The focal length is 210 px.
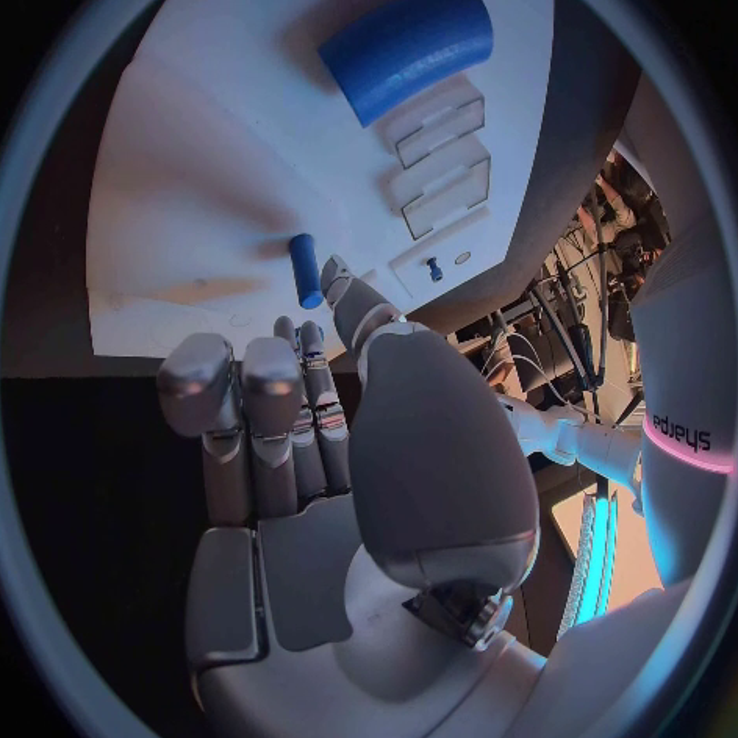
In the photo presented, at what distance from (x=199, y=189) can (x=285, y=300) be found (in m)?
0.13

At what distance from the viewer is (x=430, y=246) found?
0.19 m

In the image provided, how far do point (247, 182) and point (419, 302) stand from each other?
283 millimetres

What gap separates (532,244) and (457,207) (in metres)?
0.27

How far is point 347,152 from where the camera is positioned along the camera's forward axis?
0.308ft

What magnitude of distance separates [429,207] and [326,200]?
0.07 m

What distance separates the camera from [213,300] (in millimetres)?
148

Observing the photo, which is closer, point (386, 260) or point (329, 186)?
point (329, 186)

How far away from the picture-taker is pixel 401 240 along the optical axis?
181mm

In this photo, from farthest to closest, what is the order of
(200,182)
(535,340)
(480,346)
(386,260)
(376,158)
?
(480,346) → (535,340) → (386,260) → (376,158) → (200,182)

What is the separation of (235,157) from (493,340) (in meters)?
1.70

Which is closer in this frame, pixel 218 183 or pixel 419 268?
pixel 218 183

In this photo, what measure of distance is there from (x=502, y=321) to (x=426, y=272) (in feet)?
4.31

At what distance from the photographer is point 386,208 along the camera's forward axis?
14.2cm

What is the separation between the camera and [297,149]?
0.08m

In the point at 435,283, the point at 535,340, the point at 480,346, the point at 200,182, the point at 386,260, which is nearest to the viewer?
the point at 200,182

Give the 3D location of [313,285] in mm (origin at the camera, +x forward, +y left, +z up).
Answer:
(116, 32, 39)

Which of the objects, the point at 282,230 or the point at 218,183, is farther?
the point at 282,230

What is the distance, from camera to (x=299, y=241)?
12.2 cm

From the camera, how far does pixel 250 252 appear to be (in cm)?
12.7

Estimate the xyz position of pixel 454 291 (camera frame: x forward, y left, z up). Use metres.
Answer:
(0.357, -0.156, 0.113)

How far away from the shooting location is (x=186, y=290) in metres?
0.12

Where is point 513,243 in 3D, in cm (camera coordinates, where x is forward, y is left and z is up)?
(26.0, -22.5, 15.6)
